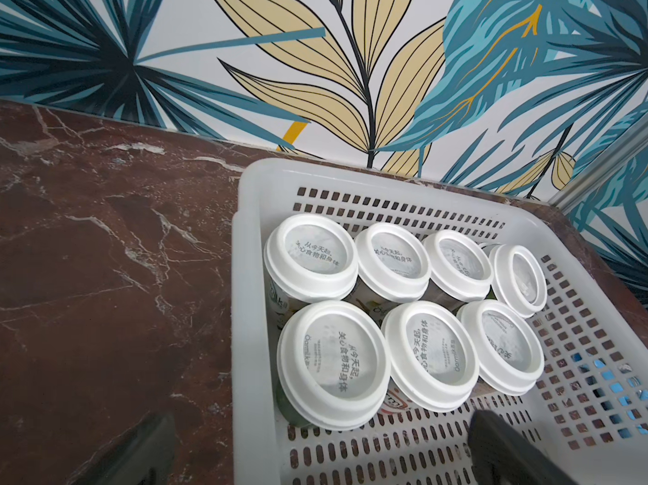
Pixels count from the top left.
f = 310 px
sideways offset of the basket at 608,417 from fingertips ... Right: 25.7 centimetres.
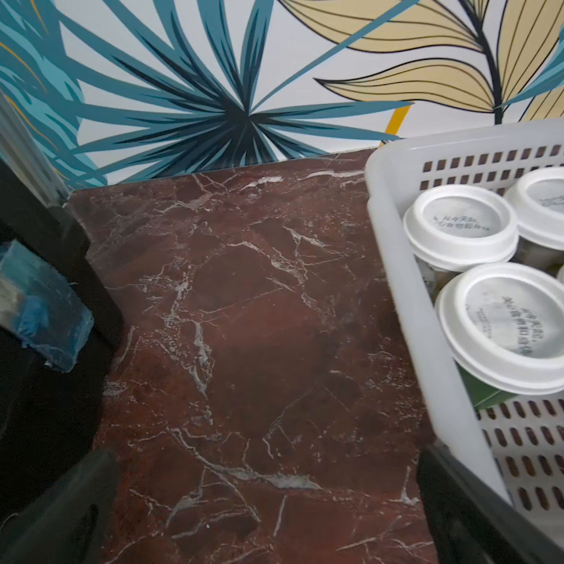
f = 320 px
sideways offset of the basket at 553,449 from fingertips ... Right: 18.1 centimetres.
